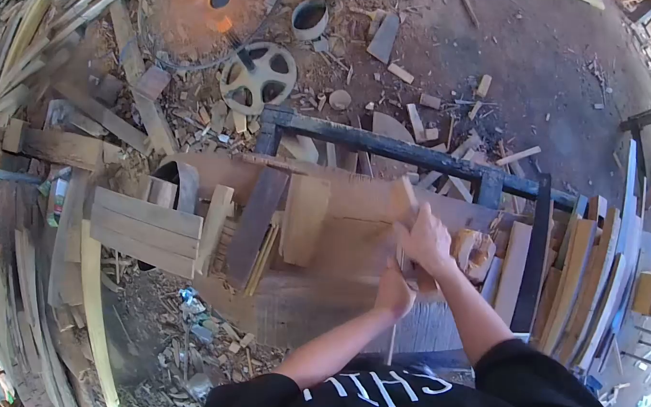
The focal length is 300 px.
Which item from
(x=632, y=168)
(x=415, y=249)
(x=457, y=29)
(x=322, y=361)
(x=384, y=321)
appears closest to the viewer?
(x=322, y=361)

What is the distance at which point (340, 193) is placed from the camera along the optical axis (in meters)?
0.620

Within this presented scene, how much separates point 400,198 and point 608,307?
0.669 meters

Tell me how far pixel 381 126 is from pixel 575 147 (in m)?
1.160

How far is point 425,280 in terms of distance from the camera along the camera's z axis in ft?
1.700

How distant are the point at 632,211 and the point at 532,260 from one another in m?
0.469

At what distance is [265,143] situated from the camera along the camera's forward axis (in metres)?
0.665

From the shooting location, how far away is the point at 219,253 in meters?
0.632

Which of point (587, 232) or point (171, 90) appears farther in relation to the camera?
point (171, 90)

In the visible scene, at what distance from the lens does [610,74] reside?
4.070 ft

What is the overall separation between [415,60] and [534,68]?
30.38 inches

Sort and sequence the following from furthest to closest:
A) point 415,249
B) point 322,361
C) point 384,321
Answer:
1. point 415,249
2. point 384,321
3. point 322,361

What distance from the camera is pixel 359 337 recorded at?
38.9 centimetres

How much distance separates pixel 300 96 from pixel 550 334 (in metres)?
1.323

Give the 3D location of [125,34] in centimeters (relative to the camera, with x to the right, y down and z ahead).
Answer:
(-130.4, -100.2, 130.9)

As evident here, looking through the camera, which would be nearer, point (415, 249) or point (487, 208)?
point (415, 249)

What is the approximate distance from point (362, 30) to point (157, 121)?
1.156 metres

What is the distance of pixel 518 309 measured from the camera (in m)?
0.542

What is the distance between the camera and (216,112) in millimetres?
1368

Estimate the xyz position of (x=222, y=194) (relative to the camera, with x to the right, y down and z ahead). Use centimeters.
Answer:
(-22.6, -1.8, 61.9)

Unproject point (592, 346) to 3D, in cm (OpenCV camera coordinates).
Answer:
(65.7, 38.9, 45.1)

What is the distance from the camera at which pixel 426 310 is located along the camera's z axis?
52.6 centimetres

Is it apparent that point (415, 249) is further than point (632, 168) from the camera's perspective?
No
